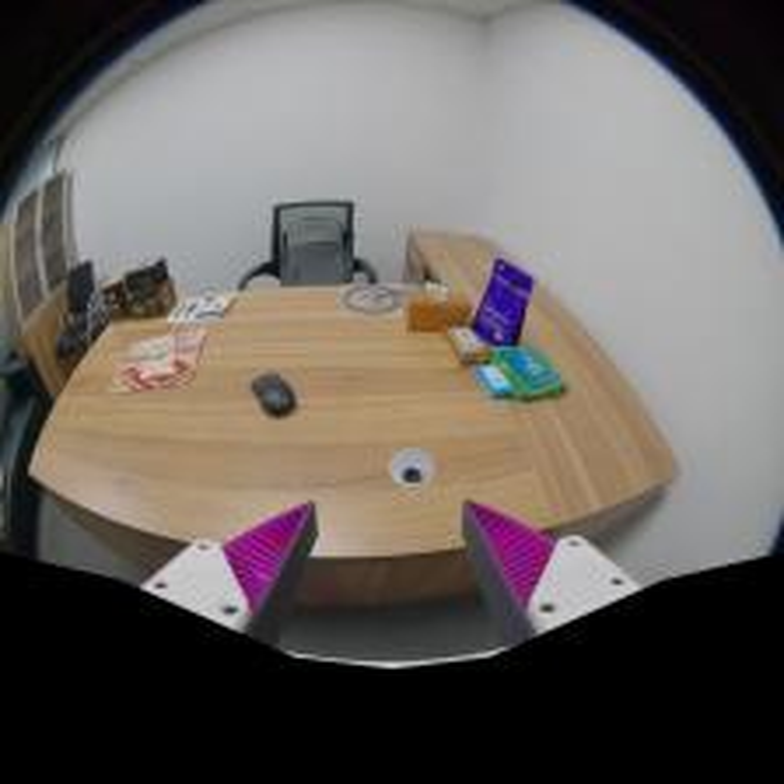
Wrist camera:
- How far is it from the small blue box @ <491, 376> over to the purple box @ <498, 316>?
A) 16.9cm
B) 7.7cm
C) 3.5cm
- A
